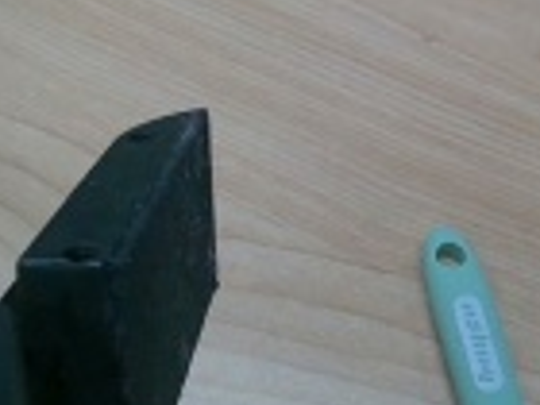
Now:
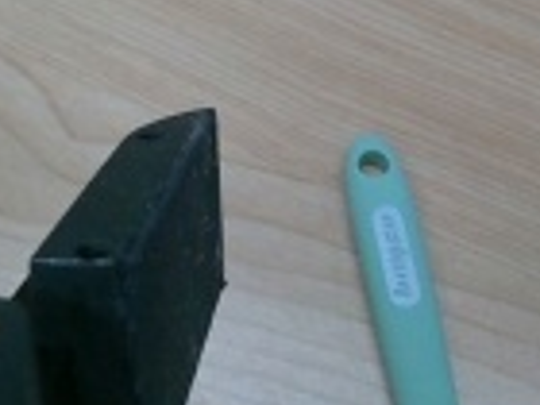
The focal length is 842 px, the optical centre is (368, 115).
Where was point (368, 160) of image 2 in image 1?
[445, 251]
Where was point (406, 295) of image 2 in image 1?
[490, 380]
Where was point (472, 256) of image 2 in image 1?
out of view
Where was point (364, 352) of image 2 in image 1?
out of view
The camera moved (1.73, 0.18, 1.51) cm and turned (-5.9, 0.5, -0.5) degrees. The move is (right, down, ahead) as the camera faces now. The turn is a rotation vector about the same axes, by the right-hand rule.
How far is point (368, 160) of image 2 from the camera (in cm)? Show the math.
Match in image 1: (445, 251)
Lens distortion: small
With the camera's turn undone = (445, 251) rotated by (5.9, -0.5, 0.5) degrees = (436, 164)
Parallax in x = 436 − 368 = 68 px
Pixels from centre = 436 − 368 = 68 px
Depth = (focal length × move right − pixels from centre × move ahead) / parallax = (842 × 1.73 − 68 × 1.51) / 68 = (1456.66 − 102.68) / 68 = 1353.98 / 68 = 19.9 cm
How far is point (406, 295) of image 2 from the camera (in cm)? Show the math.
Match in image 1: (490, 380)
Lens distortion: small
With the camera's turn undone = (490, 380) rotated by (5.9, -0.5, 0.5) degrees = (478, 288)
Parallax in x = 478 − 406 = 72 px
Pixels from centre = 478 − 368 = 110 px
Depth = (focal length × move right − pixels from centre × move ahead) / parallax = (842 × 1.73 − 110 × 1.51) / 72 = (1456.66 − 166.1) / 72 = 1290.56 / 72 = 17.9 cm
